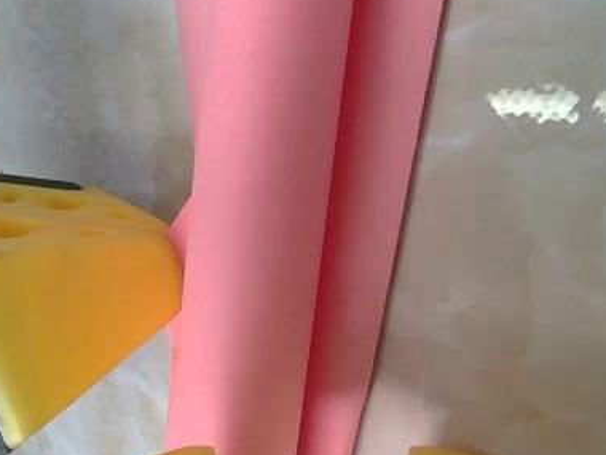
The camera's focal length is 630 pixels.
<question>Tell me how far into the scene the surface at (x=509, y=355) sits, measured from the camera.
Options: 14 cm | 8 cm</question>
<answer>8 cm</answer>
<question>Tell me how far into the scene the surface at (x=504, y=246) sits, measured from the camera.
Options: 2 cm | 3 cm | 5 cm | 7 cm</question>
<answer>7 cm</answer>
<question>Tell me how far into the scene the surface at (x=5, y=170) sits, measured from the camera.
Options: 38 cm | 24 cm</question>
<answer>24 cm</answer>
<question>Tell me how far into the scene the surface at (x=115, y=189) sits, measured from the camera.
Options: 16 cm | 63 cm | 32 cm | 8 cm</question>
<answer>16 cm</answer>
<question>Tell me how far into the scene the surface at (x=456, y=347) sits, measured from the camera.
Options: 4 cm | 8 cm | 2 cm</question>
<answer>8 cm</answer>
